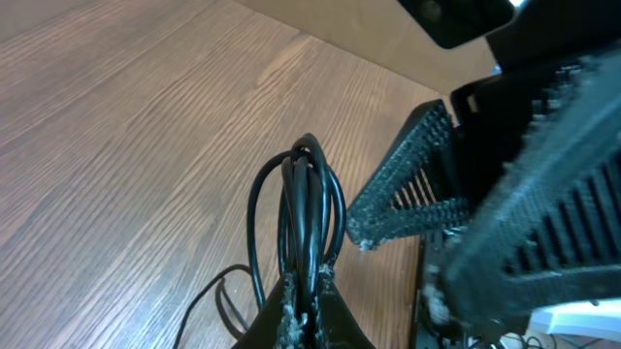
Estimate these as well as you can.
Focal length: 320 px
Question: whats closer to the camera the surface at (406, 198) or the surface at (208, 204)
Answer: the surface at (406, 198)

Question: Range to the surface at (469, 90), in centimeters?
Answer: 15.5 centimetres

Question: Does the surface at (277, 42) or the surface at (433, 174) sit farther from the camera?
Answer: the surface at (277, 42)

